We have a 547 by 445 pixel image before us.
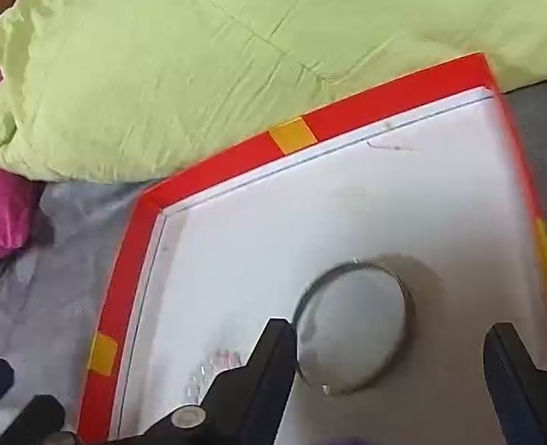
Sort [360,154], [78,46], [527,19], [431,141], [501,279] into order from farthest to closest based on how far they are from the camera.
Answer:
[78,46]
[360,154]
[431,141]
[527,19]
[501,279]

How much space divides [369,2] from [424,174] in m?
0.10

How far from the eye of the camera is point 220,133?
12.46 inches

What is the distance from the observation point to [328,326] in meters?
0.21

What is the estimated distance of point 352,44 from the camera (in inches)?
9.65

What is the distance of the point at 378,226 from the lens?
22.1 centimetres

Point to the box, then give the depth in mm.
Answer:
(378, 102), 247 mm

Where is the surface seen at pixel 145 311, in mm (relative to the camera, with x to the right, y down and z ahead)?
(-92, 61, 312)

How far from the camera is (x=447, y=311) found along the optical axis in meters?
0.17

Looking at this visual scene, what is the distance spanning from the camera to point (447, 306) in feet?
0.57

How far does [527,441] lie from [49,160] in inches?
16.49

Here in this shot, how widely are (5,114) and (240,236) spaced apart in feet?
1.11

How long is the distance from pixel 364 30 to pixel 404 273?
0.14 meters

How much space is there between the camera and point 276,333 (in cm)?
11.5

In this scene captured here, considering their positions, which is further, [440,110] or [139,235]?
[139,235]

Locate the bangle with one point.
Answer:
(355,325)

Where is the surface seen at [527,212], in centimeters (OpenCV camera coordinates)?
(10.7, -0.4, 17.3)

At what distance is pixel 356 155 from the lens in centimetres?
26.0

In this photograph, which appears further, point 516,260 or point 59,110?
point 59,110
